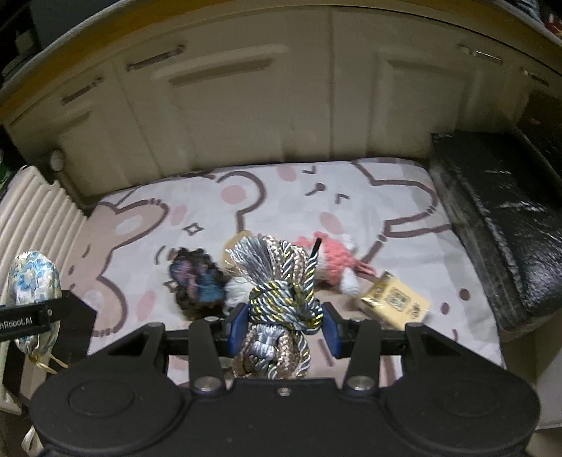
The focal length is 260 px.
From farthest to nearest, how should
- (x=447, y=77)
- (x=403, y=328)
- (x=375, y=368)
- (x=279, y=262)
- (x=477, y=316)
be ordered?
(x=447, y=77)
(x=477, y=316)
(x=403, y=328)
(x=279, y=262)
(x=375, y=368)

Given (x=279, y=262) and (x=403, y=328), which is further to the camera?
(x=403, y=328)

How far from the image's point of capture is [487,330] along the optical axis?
0.266m

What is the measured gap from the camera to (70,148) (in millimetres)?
396

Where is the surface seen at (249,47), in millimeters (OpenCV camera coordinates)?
(-53, -289, 303)

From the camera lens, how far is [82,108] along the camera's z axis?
33.3 cm

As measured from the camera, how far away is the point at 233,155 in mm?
472

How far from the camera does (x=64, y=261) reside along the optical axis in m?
0.412

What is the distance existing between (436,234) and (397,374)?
0.228m

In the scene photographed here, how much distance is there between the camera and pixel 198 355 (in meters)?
0.069

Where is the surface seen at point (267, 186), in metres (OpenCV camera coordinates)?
(-0.032, -0.100, 0.448)

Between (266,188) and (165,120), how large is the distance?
8.92 inches

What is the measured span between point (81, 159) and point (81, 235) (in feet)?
0.554

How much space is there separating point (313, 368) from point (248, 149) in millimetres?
384

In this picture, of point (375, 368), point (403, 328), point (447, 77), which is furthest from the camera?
point (447, 77)

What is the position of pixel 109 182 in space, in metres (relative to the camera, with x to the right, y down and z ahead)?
(-0.406, -0.142, 0.490)

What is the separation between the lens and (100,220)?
45.7 centimetres

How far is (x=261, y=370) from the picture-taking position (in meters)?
0.124

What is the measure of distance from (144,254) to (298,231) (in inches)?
10.03

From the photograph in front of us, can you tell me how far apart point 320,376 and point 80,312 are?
347 millimetres

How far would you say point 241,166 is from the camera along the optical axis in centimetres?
48.1

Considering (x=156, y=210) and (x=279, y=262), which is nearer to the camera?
(x=279, y=262)

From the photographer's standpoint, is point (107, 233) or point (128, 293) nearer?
point (128, 293)
